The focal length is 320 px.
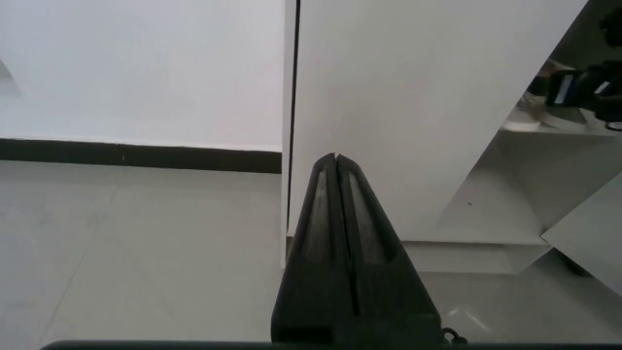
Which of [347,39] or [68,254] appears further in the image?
[68,254]

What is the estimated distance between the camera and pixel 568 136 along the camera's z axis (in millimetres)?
494

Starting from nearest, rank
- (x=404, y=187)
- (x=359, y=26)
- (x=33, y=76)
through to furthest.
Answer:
(x=359, y=26)
(x=404, y=187)
(x=33, y=76)

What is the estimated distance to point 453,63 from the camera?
10.89 inches

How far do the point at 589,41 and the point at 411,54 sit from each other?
1.317ft

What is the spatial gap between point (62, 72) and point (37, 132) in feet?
0.583

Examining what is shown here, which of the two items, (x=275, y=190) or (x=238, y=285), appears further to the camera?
(x=275, y=190)

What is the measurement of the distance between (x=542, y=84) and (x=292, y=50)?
1.077ft

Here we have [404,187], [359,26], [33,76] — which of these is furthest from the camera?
[33,76]

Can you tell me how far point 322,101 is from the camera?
11.92 inches

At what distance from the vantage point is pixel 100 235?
1.968 feet

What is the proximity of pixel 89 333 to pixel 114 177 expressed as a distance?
0.318 meters

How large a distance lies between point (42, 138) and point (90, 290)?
34.7 cm

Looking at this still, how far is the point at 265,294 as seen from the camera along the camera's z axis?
556mm

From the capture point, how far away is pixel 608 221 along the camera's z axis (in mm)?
434

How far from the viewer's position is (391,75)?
11.18 inches

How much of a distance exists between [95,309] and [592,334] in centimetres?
87.0

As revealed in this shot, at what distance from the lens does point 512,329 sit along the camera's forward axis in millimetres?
557

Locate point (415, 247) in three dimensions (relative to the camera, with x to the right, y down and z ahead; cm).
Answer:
(21.0, 13.6, 62.3)

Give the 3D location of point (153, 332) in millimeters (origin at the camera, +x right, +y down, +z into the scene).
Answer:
(-252, 248, 504)

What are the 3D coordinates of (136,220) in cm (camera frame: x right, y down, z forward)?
(-34.2, 8.3, 62.3)

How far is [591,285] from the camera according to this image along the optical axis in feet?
2.030
